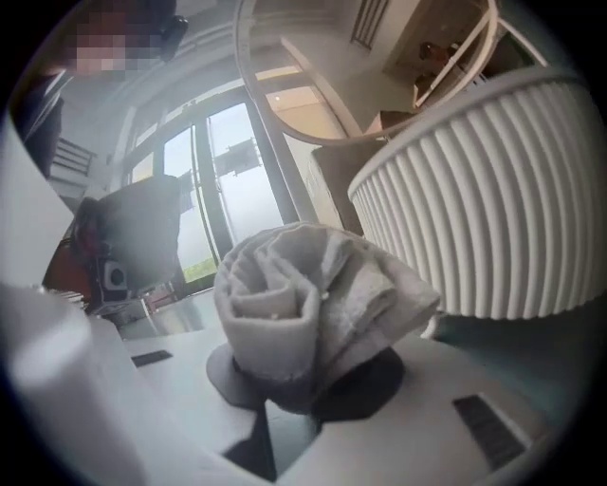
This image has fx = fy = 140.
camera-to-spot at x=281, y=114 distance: 1.55 m
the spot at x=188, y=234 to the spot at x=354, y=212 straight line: 1.82 m
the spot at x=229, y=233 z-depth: 1.43 m
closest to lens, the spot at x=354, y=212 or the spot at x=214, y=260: the spot at x=354, y=212
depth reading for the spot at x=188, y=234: 1.41 m
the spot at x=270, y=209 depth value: 1.48 m
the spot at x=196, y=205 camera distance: 1.42 m
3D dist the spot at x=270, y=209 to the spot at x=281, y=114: 1.39 m
